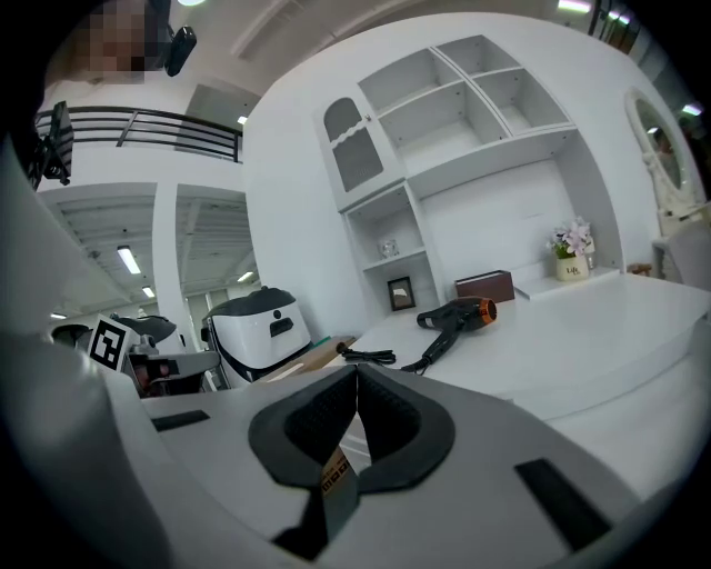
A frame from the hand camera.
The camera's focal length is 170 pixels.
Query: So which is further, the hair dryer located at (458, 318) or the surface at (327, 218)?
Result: surface at (327, 218)
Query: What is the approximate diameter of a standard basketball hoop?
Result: A standard basketball hoop is approximately 46 centimetres, or 18 inches, in diameter.
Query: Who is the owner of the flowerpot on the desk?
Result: The photograph cannot show that.
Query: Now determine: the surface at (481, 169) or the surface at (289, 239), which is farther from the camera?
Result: surface at (289, 239)
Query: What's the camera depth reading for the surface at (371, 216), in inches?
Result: 30.4
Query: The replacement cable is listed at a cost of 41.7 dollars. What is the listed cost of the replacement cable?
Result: The listed cost of the replacement cable is 41.7 dollars.
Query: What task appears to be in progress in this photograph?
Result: A gripper appears to be approaching a white table, possibly to handle an item on it.
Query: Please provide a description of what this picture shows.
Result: The picture shows a wide-angle view past a gripper's dark jaws toward a white desk with shelves, on which rest a black and orange hair dryer, a potted bunch of flowers, a brown box and a small dark frame.
